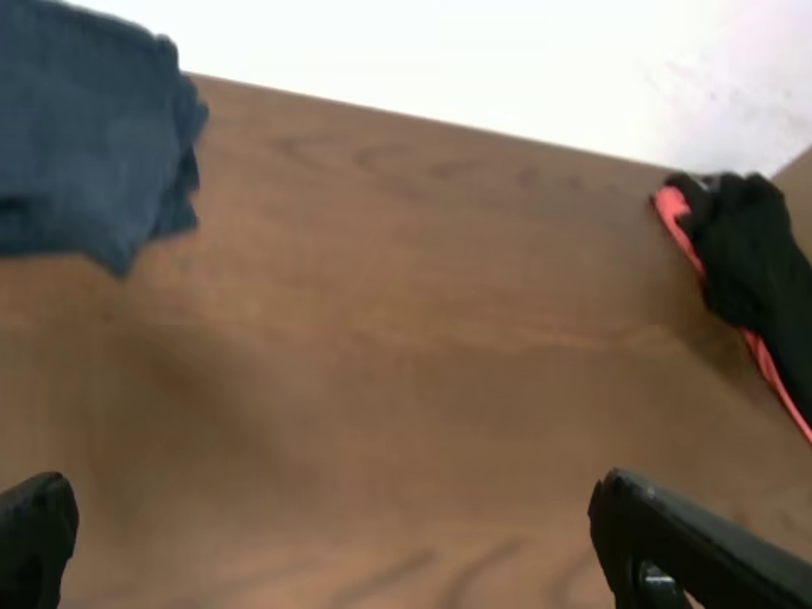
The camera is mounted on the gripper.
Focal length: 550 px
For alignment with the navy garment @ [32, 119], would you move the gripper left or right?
Left
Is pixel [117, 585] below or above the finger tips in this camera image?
Below
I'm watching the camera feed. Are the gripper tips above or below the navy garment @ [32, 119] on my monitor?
Below
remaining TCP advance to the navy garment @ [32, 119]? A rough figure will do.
37 centimeters
